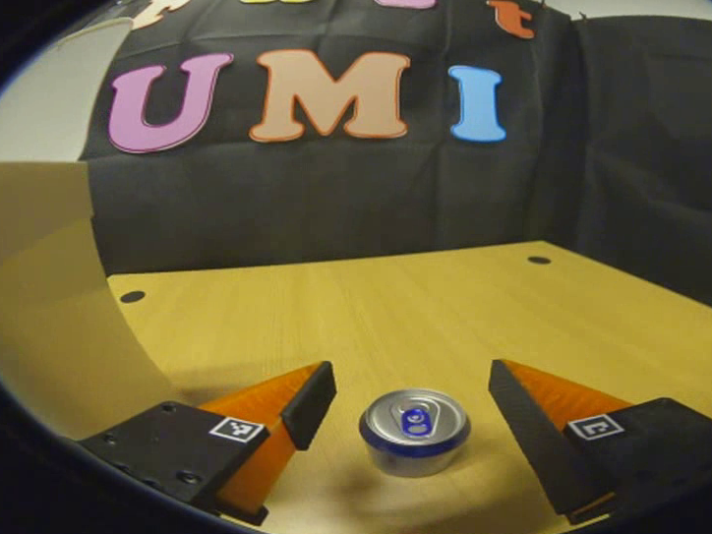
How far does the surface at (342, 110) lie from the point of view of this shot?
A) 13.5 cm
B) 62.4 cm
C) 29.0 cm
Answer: B)
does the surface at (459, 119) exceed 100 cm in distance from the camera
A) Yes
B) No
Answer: B)
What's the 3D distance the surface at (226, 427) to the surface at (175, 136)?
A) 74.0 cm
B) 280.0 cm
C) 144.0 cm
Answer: A)
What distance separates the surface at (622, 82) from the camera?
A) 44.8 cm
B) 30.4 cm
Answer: A)
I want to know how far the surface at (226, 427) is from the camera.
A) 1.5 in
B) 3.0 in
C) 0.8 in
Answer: B)
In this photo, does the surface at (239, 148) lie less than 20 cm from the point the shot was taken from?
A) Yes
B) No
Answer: B)
